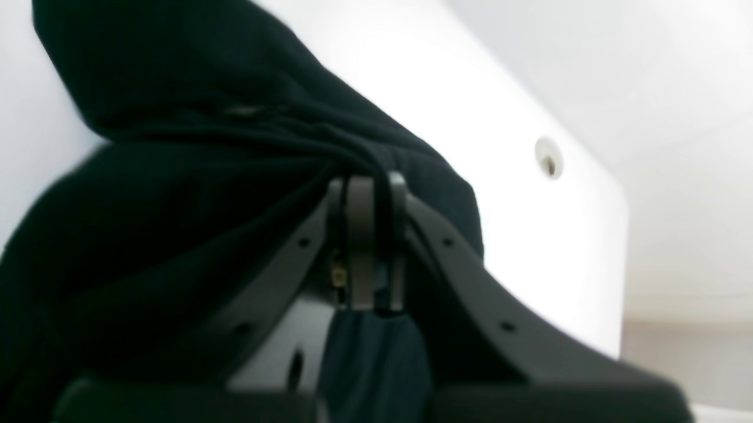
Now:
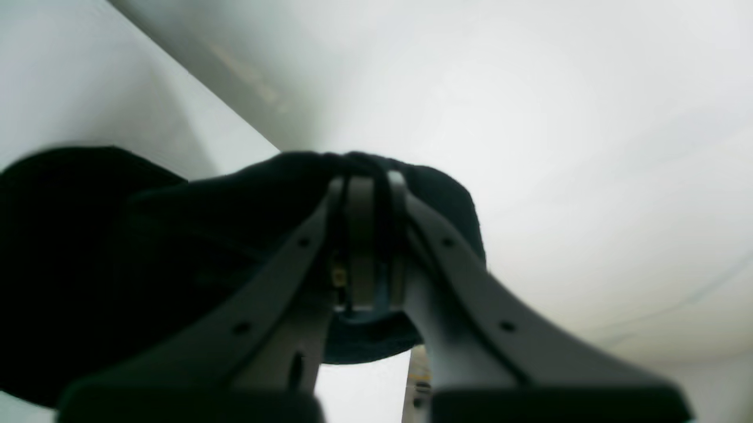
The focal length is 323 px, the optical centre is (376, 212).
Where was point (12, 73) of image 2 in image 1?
out of view
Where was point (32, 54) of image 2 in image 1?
out of view
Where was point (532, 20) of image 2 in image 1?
out of view
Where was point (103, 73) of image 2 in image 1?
out of view
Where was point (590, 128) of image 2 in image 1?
out of view
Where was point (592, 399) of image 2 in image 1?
on the gripper
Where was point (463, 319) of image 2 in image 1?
on the gripper
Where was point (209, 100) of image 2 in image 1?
out of view
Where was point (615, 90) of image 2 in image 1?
out of view
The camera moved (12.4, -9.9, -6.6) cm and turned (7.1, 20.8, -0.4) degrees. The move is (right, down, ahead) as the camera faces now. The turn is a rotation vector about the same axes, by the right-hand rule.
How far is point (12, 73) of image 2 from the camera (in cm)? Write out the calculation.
Same point in image 1: out of view, so can't triangulate
Depth ~ 32.3 cm
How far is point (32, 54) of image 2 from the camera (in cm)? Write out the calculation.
Same point in image 1: out of view, so can't triangulate
Depth ~ 34.1 cm
